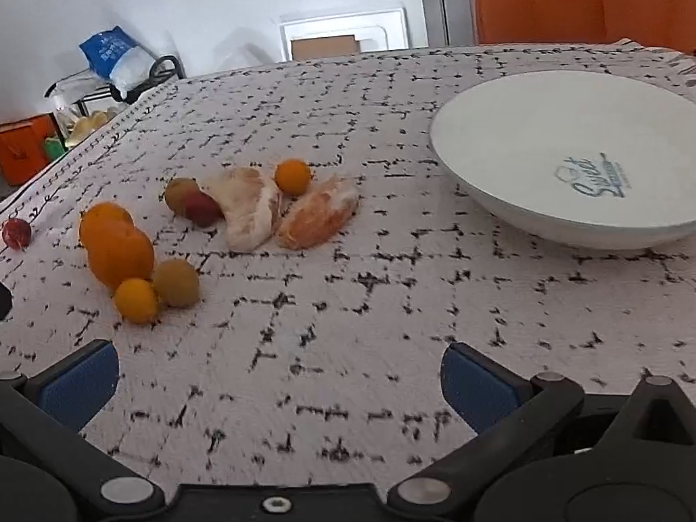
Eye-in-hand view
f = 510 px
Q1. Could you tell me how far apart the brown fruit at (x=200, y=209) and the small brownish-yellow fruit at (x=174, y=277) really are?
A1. 7.4 centimeters

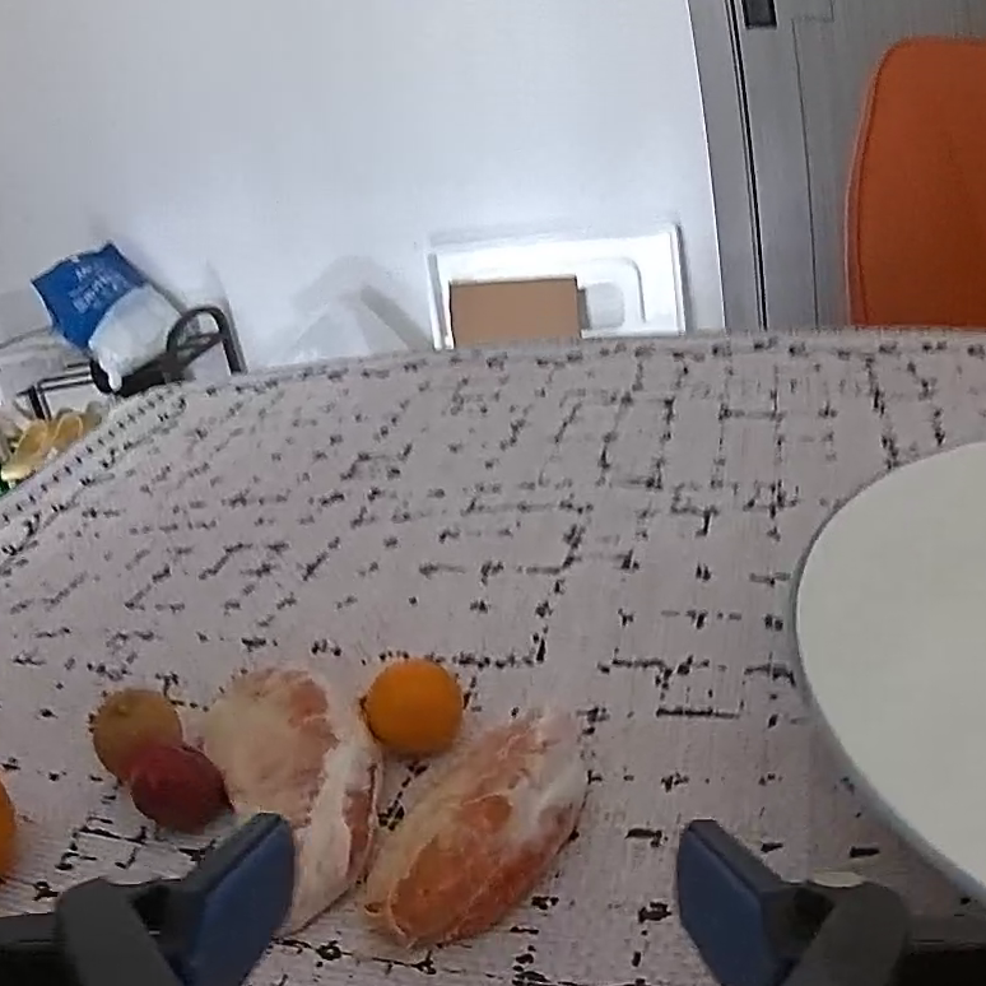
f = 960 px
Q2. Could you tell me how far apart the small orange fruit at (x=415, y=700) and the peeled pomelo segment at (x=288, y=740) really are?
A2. 3.4 centimeters

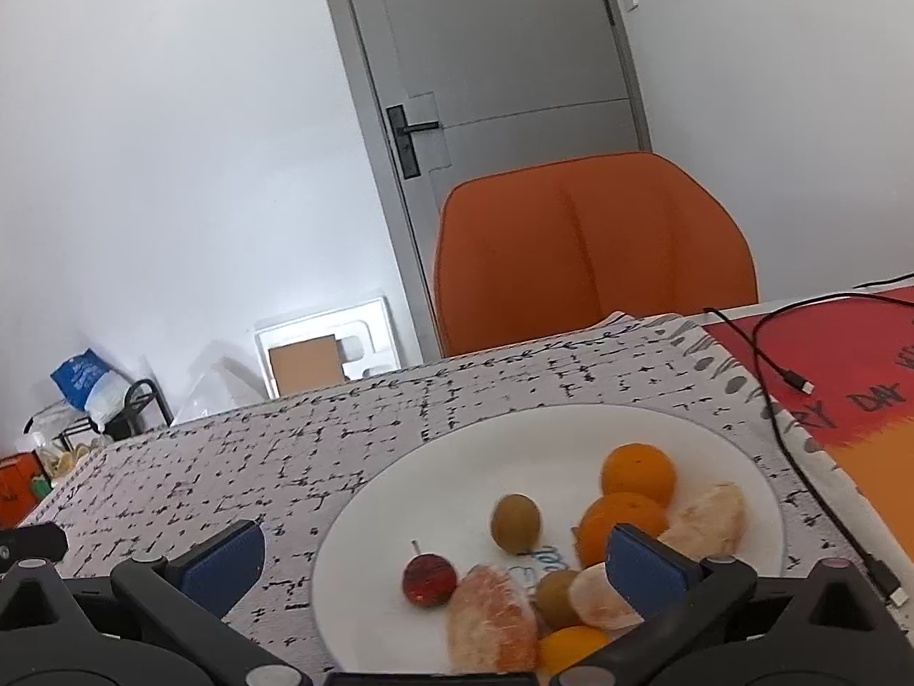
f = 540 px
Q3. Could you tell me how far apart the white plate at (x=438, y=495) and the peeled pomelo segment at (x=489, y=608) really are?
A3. 9.3 centimeters

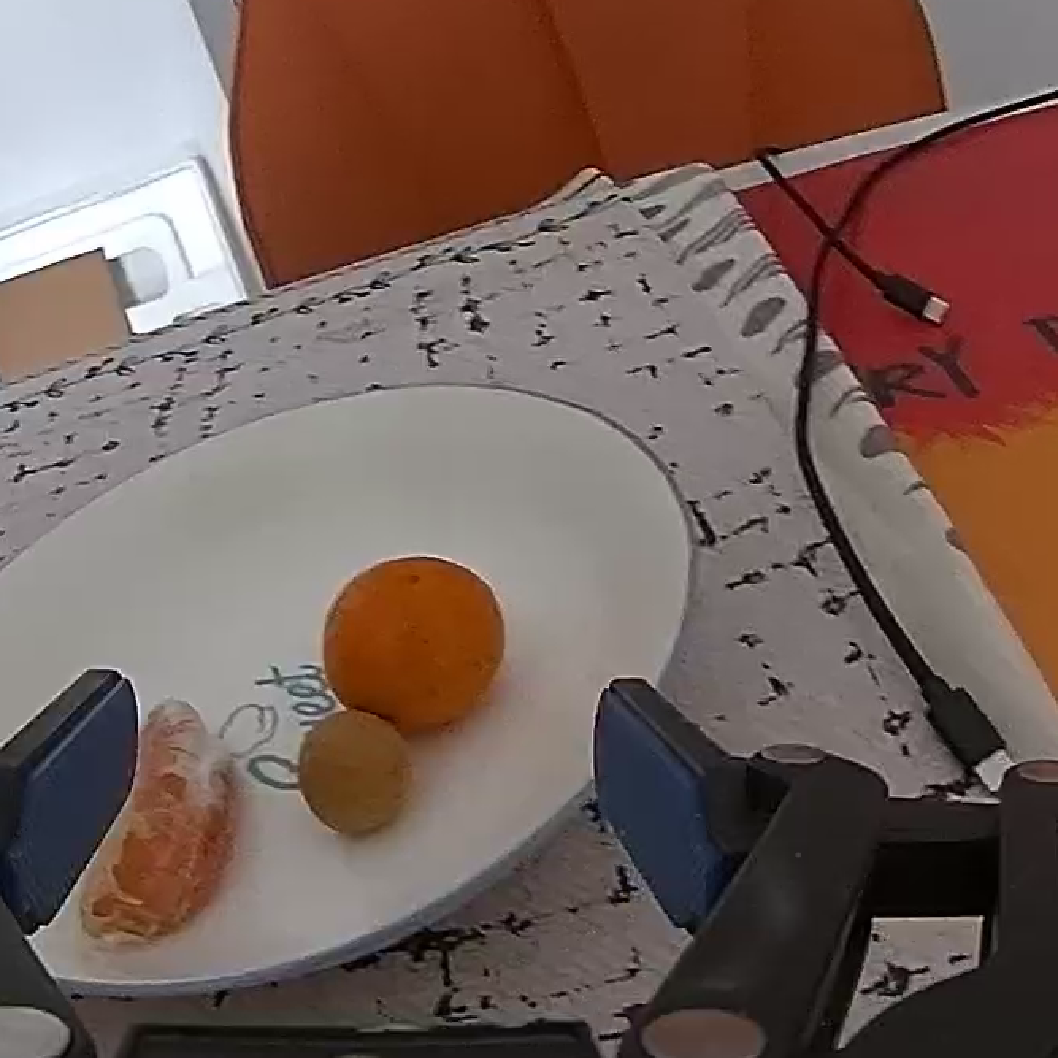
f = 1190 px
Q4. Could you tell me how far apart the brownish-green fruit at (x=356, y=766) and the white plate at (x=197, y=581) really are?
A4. 11.4 centimeters

